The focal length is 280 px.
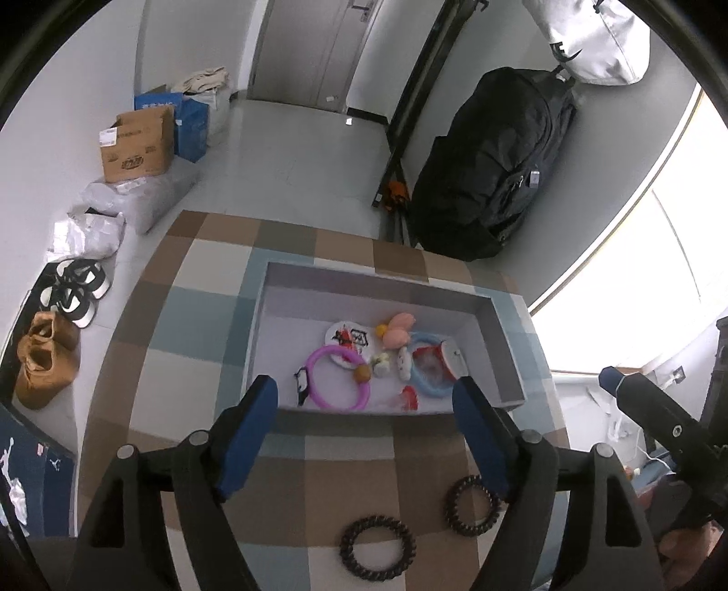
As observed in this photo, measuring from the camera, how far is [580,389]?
35.78 inches

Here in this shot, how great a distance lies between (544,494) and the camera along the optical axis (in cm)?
4.6

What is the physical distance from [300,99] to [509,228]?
223.4 cm

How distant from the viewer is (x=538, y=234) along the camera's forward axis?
1.431 ft

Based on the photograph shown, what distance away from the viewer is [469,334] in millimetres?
243

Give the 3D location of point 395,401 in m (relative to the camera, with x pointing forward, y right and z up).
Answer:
(0.207, 0.025, -0.070)

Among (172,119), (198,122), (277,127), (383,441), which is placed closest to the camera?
(383,441)

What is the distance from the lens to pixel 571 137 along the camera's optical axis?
12.78 inches

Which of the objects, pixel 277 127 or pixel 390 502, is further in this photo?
pixel 277 127

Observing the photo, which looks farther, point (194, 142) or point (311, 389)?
point (194, 142)

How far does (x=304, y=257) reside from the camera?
27.1cm

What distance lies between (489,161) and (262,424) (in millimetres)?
477

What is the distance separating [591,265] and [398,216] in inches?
32.57

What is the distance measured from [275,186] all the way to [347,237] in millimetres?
927

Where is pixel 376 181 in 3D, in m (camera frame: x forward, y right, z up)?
(1.308, 0.067, 0.648)

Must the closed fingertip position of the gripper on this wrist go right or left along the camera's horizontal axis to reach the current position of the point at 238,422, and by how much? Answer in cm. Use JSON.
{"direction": "left", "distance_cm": 4.0}

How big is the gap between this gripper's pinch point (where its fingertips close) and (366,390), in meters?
0.07

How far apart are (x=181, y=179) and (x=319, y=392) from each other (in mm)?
1018

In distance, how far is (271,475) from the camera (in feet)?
0.49

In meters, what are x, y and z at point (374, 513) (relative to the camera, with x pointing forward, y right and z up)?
(0.153, 0.007, -0.136)

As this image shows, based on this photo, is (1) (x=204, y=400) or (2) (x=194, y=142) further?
(2) (x=194, y=142)

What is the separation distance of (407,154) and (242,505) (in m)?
1.46

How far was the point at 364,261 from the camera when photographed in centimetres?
29.4

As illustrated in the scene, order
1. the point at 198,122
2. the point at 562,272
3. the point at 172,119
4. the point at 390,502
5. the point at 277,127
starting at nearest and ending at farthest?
the point at 390,502 → the point at 562,272 → the point at 172,119 → the point at 198,122 → the point at 277,127

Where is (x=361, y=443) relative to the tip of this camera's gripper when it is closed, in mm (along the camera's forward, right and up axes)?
(52, -1, -59)

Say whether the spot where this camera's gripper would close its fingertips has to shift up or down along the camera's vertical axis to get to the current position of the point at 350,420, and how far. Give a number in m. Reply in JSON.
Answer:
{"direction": "down", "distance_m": 0.024}

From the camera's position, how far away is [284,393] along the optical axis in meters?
0.19
